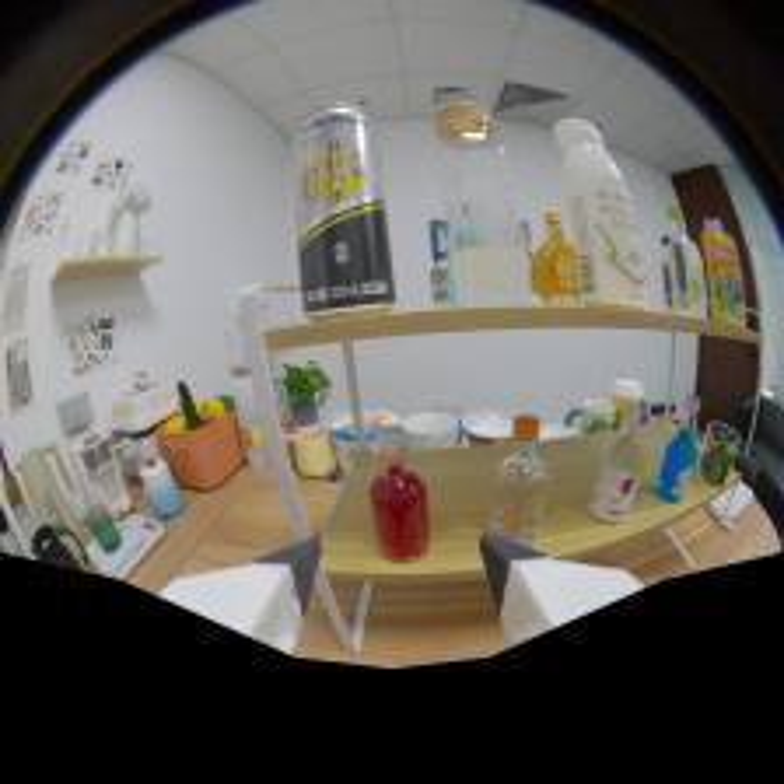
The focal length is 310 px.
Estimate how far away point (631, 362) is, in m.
1.822
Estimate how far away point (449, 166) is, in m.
0.139
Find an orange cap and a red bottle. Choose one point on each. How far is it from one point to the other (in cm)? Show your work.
Orange cap: pixel (526, 428), depth: about 17.9 cm
Red bottle: pixel (397, 495), depth: about 18.2 cm
Difference across the image: about 9.1 cm
Depth difference = 18.2 - 17.9 = 0.3 cm
Straight-line distance = sqrt(difference across the image^2 + depth difference^2) = sqrt(9.1^2 + 0.3^2) = 9.1 cm
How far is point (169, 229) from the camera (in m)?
0.764
